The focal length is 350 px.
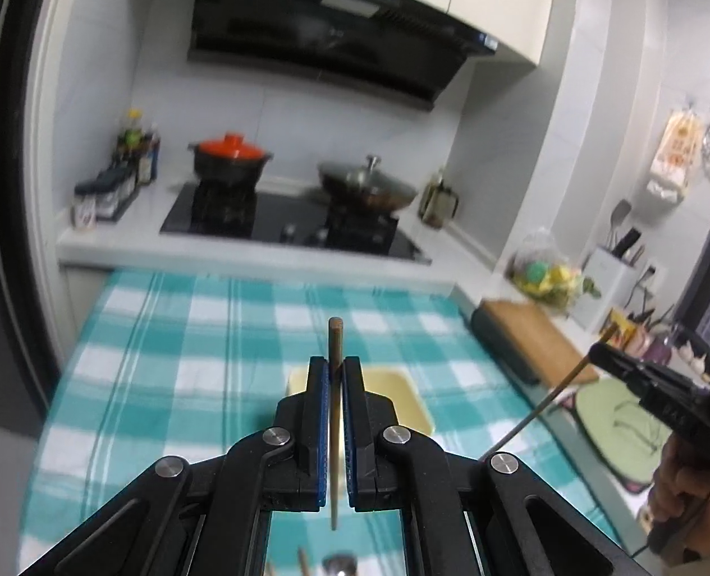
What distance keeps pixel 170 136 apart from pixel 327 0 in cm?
69.7

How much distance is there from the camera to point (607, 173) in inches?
32.99

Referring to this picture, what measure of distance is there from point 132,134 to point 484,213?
1205mm

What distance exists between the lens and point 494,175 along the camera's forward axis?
43.58 inches

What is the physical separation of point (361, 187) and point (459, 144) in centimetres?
65.2

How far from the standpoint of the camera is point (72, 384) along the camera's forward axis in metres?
0.375

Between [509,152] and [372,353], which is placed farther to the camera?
[509,152]

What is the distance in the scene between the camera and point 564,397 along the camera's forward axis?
585 mm

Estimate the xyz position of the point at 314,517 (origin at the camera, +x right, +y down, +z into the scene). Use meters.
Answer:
(-0.045, 0.284, 0.357)

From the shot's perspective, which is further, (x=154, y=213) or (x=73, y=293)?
(x=154, y=213)

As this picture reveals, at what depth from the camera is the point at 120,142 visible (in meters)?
0.812

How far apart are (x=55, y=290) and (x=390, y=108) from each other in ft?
4.056

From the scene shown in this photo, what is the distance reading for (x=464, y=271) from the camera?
103.7 cm

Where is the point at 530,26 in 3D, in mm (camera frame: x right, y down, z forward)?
(586, -827, 768)

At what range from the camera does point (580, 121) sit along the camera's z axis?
2.848 feet

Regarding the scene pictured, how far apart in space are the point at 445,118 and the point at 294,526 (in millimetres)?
1414

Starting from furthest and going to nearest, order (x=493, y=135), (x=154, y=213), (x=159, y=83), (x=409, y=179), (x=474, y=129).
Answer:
(x=409, y=179)
(x=474, y=129)
(x=493, y=135)
(x=159, y=83)
(x=154, y=213)

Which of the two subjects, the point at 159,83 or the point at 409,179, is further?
the point at 409,179

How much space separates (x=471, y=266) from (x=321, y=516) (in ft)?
2.975

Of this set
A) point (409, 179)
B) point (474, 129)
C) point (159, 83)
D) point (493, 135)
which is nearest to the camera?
point (159, 83)

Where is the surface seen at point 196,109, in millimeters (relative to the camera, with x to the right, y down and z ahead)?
(-535, -614, 986)

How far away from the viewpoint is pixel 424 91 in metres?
1.089

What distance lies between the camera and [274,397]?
1.670 feet
